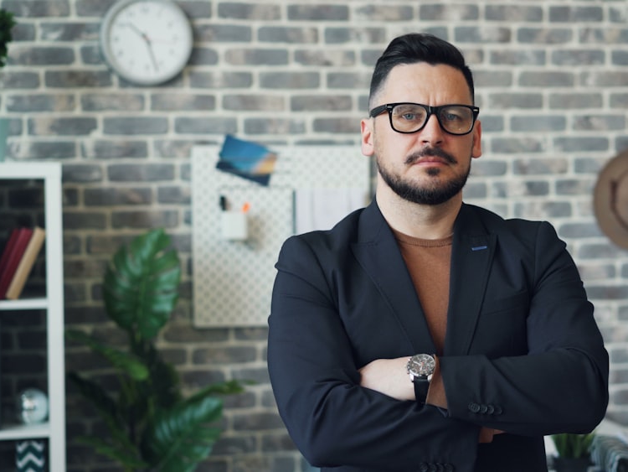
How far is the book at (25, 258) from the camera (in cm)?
281.6
